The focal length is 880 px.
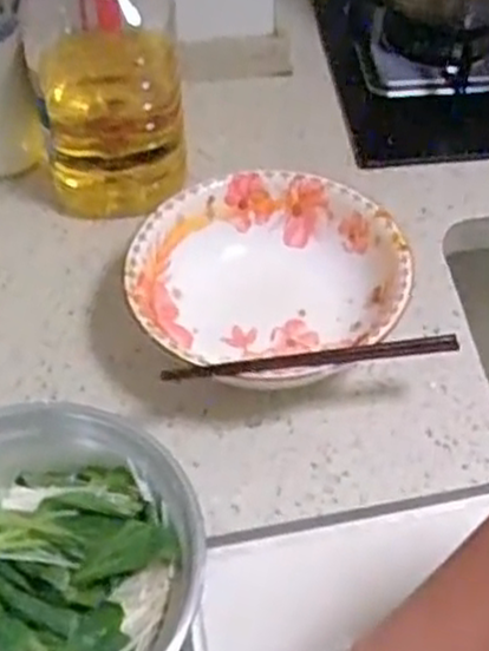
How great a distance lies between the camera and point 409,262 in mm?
792

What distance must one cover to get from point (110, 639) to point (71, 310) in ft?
1.13

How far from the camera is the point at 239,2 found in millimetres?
1095

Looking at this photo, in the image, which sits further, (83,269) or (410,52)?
(410,52)

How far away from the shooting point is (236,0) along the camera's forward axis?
109.1 cm

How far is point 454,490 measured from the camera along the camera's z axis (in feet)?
2.47

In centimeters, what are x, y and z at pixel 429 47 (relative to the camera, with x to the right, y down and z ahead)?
(23.8, -35.9, 109.4)

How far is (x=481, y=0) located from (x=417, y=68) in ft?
0.38

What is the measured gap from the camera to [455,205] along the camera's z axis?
38.17 inches

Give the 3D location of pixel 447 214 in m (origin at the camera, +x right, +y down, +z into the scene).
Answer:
(0.227, -0.125, 0.964)

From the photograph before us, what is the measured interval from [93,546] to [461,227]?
20.82 inches

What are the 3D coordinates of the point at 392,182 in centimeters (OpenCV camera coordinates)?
(17.3, -16.7, 100.4)

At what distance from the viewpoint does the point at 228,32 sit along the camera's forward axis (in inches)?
45.21

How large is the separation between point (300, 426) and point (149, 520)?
0.599ft

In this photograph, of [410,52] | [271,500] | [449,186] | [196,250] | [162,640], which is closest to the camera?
[162,640]

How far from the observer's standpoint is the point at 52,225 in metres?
0.96

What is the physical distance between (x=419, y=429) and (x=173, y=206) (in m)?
0.32

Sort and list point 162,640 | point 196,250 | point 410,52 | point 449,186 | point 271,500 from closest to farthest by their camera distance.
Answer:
point 162,640, point 271,500, point 196,250, point 449,186, point 410,52

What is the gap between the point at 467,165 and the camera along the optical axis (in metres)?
1.02

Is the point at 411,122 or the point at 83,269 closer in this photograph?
the point at 83,269

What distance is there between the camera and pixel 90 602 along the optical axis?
0.66 meters

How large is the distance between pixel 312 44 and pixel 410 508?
70.7cm

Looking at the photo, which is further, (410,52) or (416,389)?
(410,52)
